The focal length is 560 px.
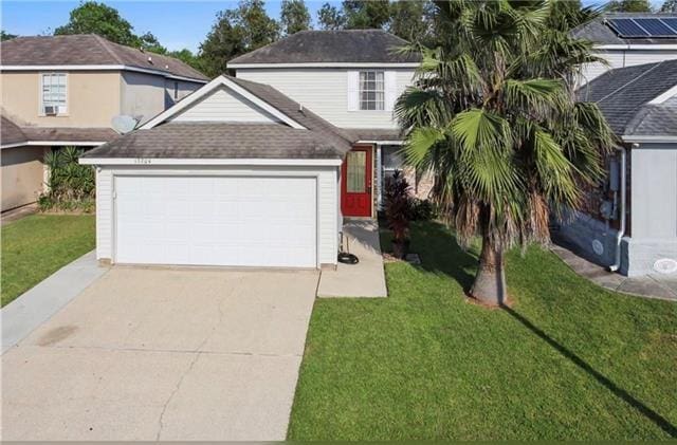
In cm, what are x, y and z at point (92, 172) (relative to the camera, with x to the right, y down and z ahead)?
(-913, -185, 2070)

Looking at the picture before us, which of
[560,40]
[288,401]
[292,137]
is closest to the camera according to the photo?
[288,401]

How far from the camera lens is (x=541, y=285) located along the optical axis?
38.8 feet

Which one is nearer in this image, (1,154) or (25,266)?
(25,266)

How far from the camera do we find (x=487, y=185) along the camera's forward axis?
31.8 ft

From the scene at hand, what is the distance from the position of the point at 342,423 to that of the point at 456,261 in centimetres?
763

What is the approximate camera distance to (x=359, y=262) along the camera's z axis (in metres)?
13.6

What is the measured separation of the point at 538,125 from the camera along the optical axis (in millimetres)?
10227

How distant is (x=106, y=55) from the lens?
21.5m

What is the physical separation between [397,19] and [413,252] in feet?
111

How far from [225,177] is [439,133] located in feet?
17.2

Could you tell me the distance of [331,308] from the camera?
10.5 meters

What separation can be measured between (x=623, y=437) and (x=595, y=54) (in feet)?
24.6

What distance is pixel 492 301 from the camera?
35.5 feet

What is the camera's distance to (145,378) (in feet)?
26.0

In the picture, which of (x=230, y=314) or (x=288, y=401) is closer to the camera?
(x=288, y=401)

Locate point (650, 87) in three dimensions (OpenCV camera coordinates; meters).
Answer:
(7.66, -3.33, 13.71)

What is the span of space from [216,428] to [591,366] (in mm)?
5467

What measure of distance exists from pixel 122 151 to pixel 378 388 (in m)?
8.67

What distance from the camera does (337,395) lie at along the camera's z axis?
7430mm

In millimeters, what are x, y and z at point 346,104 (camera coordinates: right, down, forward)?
(277, -4136, 19469)

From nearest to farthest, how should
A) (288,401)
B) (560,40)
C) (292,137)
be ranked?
(288,401), (560,40), (292,137)

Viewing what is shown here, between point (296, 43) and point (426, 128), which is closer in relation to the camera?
point (426, 128)
